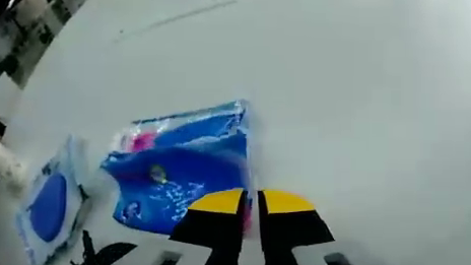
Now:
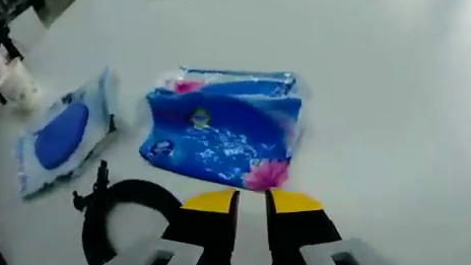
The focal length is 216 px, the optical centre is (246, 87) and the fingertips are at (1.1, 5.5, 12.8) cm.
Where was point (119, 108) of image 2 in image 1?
[90, 172]
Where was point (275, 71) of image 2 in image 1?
[224, 103]
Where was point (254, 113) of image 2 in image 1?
[204, 158]
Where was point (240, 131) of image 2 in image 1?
[196, 179]
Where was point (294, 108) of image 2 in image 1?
[242, 144]
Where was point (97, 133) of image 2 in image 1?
[75, 203]
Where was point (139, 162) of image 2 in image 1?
[116, 226]
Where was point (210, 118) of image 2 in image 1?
[166, 172]
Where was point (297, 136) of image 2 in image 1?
[252, 169]
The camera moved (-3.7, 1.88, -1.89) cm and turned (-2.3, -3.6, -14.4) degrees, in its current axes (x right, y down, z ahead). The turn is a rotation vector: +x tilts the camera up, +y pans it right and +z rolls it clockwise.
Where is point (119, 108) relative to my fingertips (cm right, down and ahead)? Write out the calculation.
Same point in image 1: (90, 172)
Lens distortion: too large to triangulate
Depth by eye ≈ 21.2 cm
Right of the camera ≈ -14.3 cm
Down from the camera ≈ 2.4 cm
Offset = (right, down, depth) − fingertips = (-14.3, 2.4, 21.2) − (1.1, 5.5, 12.8) = (-15.4, -3.1, 8.4) cm
Between the fingers? no
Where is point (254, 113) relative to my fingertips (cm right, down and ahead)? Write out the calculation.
Same point in image 1: (204, 158)
Lens distortion: small
Without the rotation = (204, 158) rotated by (2.3, 3.6, 14.4) degrees = (203, 137)
Parallax in x = 203 − 254 = -51 px
Pixels from centre = 203 − 246 = -43 px
Depth = (focal length × move right − pixels from centre × move ahead) / parallax = (216 × (-3.7) − (-43) × (-1.89)) / (-51) = (-799.2 − 81.27) / (-51) = -880.47 / (-51) = 17.3 cm
Right of the camera = (x − centre x) × depth / focal length = (254 − 246) × 17.3 / 216 = 0.6 cm
Down from the camera = (y − centre y) × depth / focal length = (113 − 87) × 17.3 / 216 = 2.1 cm
Offset = (right, down, depth) − fingertips = (0.6, 2.1, 17.3) − (1.1, 5.5, 12.8) = (-0.5, -3.4, 4.5) cm
Between the fingers? no
